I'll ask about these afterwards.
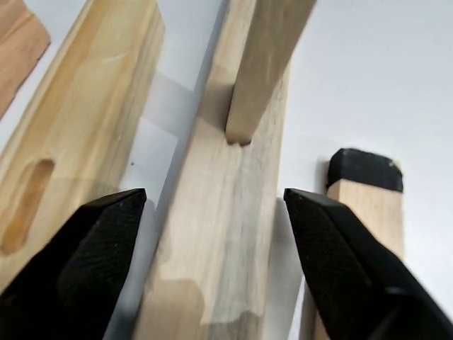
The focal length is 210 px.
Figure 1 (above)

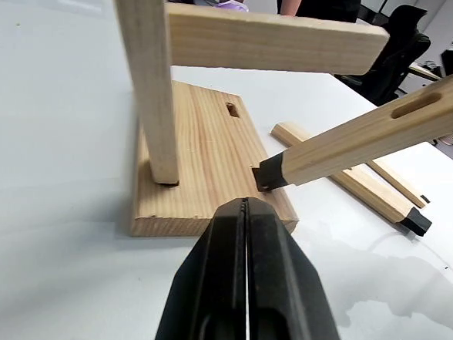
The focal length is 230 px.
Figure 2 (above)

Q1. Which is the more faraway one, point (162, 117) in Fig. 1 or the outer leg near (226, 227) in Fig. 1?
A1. point (162, 117) in Fig. 1

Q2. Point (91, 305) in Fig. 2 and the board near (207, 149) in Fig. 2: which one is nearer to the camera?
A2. point (91, 305) in Fig. 2

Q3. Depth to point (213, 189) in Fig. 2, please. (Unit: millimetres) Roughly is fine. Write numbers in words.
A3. one hundred eighty-four millimetres

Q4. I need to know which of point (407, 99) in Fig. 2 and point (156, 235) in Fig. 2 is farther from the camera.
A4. point (156, 235) in Fig. 2

